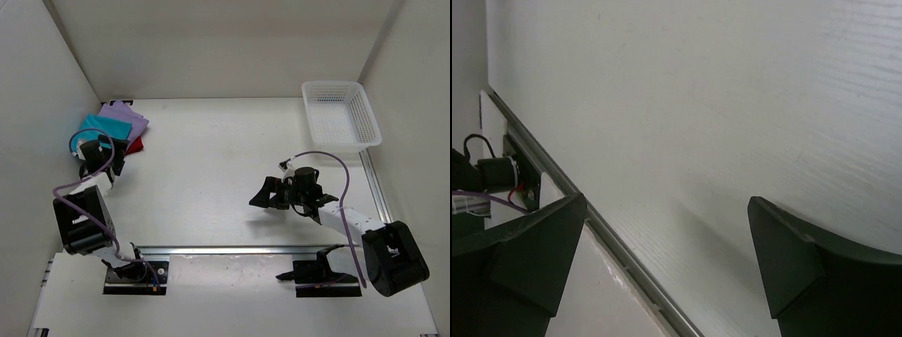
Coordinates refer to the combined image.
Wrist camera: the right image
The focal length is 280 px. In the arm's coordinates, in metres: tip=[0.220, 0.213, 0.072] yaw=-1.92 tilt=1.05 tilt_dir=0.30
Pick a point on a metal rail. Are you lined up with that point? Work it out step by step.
Metal rail: pixel (592, 218)
Spot straight below the gripper: (727, 190)
Offset right in the picture ≈ -0.200 m
Offset up in the picture ≈ -0.063 m
Picture right, in the arm's axes = (cos(yaw), sin(yaw)) = (cos(-1.92), sin(-1.92)) = (-0.342, -0.940)
Picture up, in the arm's axes = (-sin(yaw), cos(yaw)) = (0.940, -0.342)
Move = offset right * picture right + offset up * picture up = -0.200 * (-0.342, -0.940) + (-0.063) * (0.940, -0.342) = (0.009, 0.210) m
Target = tip + move = (0.220, 0.213) + (0.009, 0.210) = (0.229, 0.423) m
Length of the move = sqrt(0.009^2 + 0.210^2) = 0.210 m
Lined up (within 0.02 m)? 0.210 >= 0.02, so no
